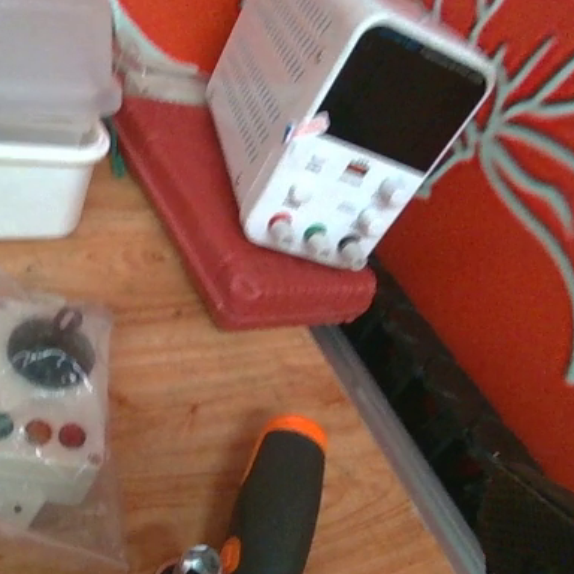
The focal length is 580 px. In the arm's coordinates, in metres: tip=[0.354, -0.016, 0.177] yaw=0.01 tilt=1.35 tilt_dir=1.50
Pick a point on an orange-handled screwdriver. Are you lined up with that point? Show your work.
Orange-handled screwdriver: at (260, 543)
Going straight down, the gripper lands: below the picture
Offset right in the picture ≈ 0.061 m
Offset up in the picture ≈ 0.061 m
Picture right, in the arm's axes = (cos(yaw), sin(yaw)) = (cos(0.01), sin(0.01)) = (1.000, 0.010)
Picture up, in the arm's axes = (-sin(yaw), cos(yaw)) = (-0.010, 1.000)
Move = offset right · picture right + offset up · picture up = 0.061 · (1.000, 0.010) + 0.061 · (-0.010, 1.000) = (0.060, 0.062) m
New position = tip + move = (0.354, -0.016) + (0.060, 0.062) = (0.414, 0.046) m
Distance to move = √(0.060² + 0.062²) = 0.086 m
Lined up (within 0.02 m)? 0.086 ≥ 0.02, so no
